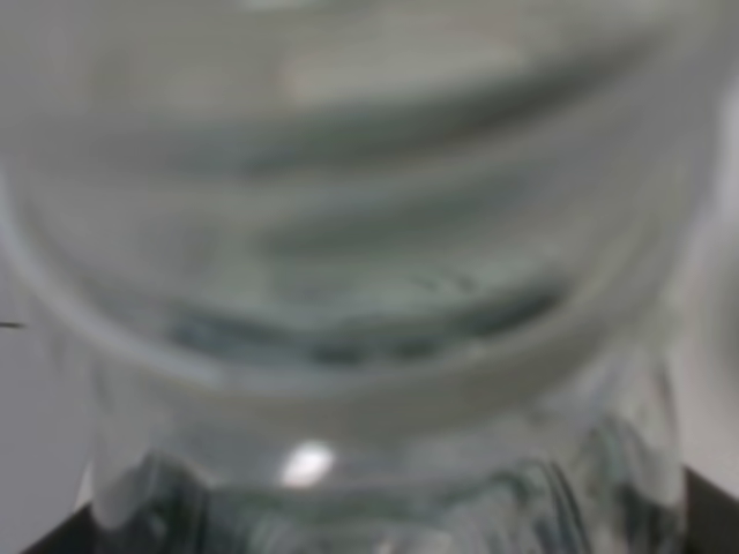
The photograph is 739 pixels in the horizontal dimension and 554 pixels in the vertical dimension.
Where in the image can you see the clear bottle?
(370,289)

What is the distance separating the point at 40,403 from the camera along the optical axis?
1.846 ft

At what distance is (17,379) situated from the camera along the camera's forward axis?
0.545 m
